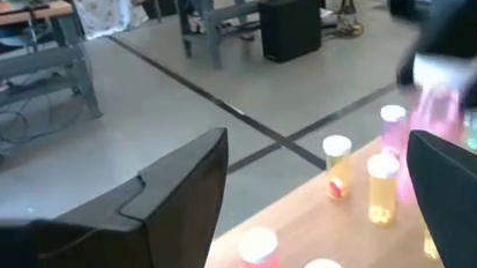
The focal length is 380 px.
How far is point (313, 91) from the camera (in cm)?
299.3
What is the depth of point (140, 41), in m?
4.642
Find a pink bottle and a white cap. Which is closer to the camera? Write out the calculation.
Pink bottle: at (435, 118), depth: about 15.7 cm
White cap: at (259, 240), depth: about 25.9 cm
Comparison: 15.7 < 25.9
Closer: pink bottle
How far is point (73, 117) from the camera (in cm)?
282.0
